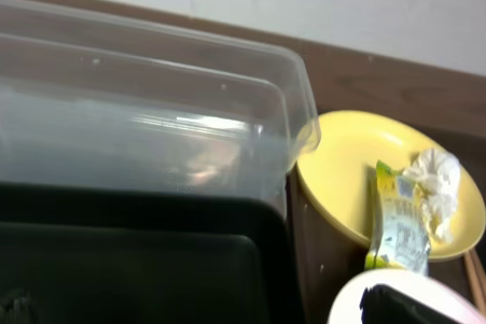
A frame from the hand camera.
how far do I still have to push forward to be even with the yellow plate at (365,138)
Answer in a sentence. The approach-axis offset between the TCP and the yellow plate is 305 millimeters.
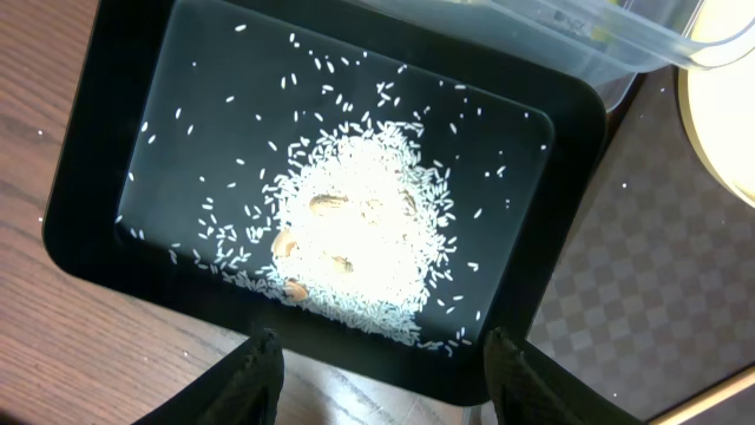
how far do I still have to push forward to be even with the black tray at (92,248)
Answer in a sentence. The approach-axis offset between the TCP and the black tray is 126 millimeters.
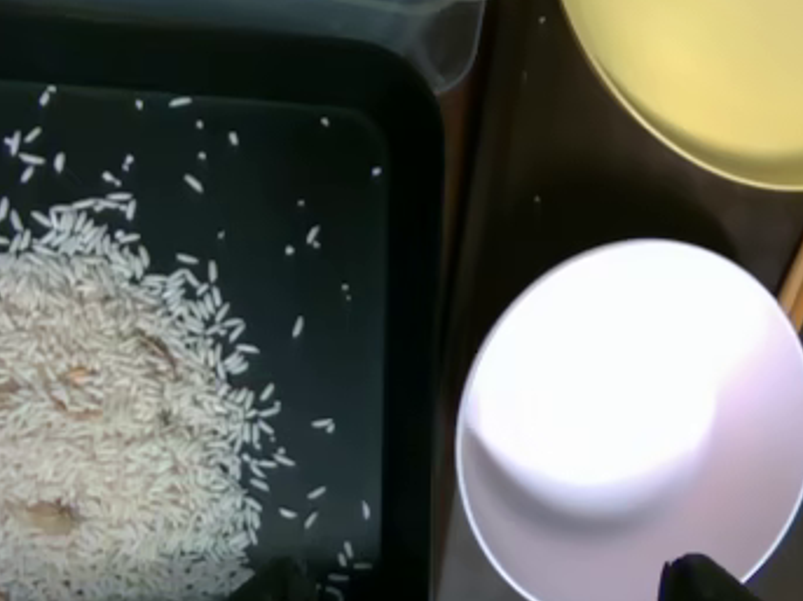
how far do I still have to push forward to be even with the white bowl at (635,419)
Answer in a sentence. The approach-axis offset between the TCP and the white bowl is 165 millimeters.
